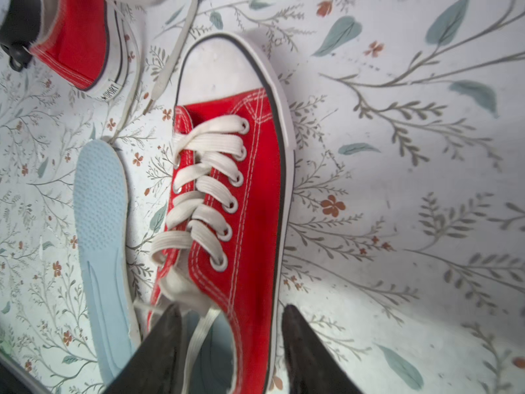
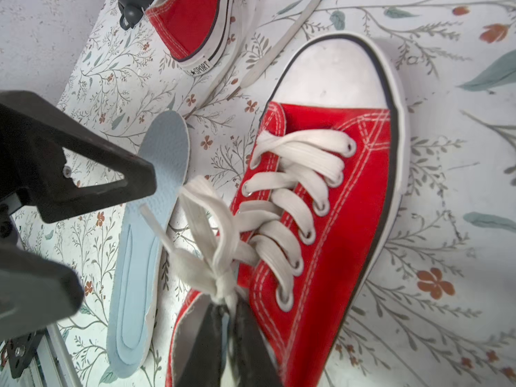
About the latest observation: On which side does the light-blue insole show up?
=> left
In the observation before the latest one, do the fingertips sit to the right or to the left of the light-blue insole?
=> right
